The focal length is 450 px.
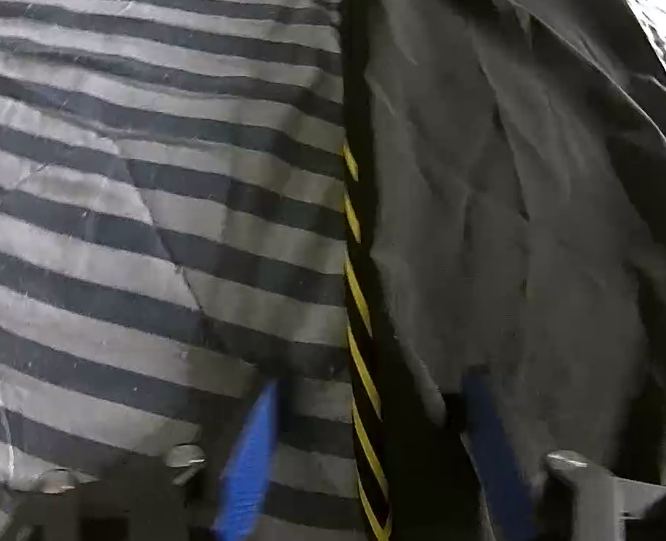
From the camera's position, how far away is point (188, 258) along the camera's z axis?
13.6cm

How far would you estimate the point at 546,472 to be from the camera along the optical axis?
2.84 inches

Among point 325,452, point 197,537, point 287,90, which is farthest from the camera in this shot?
point 287,90

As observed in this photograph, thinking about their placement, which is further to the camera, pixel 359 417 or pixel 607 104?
pixel 607 104

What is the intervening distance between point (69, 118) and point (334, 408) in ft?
0.460

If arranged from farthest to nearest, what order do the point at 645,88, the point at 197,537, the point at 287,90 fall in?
the point at 645,88 > the point at 287,90 > the point at 197,537

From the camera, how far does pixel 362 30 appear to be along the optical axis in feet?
0.567

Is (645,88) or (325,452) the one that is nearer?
(325,452)

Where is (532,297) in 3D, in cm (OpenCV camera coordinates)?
(7.3, 1.0, 15.3)

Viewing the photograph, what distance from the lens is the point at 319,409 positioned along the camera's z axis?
12.9 centimetres

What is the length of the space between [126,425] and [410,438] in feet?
0.271

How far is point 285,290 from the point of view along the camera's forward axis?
13.9 cm

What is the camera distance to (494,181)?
16.6cm

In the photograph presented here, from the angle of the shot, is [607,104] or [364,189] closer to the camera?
[364,189]

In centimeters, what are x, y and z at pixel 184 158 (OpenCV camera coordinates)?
(-5.2, -3.8, 14.6)

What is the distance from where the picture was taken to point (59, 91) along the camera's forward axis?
0.143 meters

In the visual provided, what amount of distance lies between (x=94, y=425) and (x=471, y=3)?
24.8cm

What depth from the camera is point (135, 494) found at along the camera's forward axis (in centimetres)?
7.1

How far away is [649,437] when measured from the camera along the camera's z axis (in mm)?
138

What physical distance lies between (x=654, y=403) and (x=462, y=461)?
99mm

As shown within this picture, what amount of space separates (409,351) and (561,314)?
7.0 cm

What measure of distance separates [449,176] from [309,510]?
4.98 inches

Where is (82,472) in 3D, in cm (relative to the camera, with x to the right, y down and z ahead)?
(-7.5, 5.9, 10.7)
